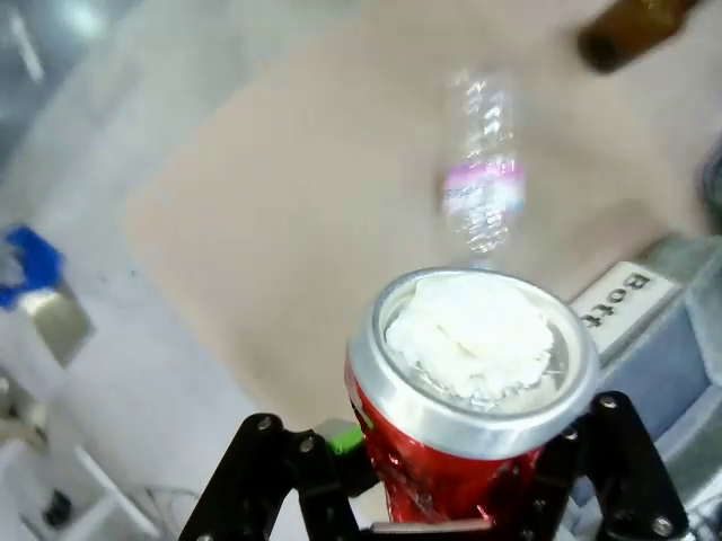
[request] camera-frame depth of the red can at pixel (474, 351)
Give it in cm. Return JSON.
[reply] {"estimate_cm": 9.3}
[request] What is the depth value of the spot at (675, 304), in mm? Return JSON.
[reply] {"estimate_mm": 238}
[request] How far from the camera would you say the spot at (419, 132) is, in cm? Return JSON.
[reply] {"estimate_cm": 31.6}
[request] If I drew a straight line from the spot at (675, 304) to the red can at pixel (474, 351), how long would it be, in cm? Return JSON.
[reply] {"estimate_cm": 25.0}
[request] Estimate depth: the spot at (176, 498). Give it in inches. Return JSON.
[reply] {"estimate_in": 52.4}
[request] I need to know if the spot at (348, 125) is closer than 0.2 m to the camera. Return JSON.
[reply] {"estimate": false}
